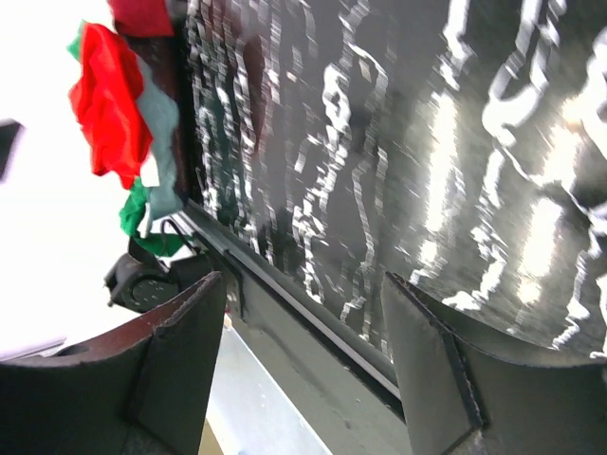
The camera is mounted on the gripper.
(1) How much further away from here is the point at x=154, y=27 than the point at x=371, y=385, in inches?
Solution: 6.5
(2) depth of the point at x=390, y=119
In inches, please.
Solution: 8.9
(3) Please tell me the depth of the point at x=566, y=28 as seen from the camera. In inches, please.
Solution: 5.6
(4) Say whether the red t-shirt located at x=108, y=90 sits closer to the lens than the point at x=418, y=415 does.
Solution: nope
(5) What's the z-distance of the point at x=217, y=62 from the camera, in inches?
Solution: 16.9
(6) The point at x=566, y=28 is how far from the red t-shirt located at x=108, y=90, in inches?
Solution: 18.8
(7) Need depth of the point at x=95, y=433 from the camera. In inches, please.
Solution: 2.4
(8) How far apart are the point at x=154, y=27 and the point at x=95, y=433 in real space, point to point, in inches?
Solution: 20.9
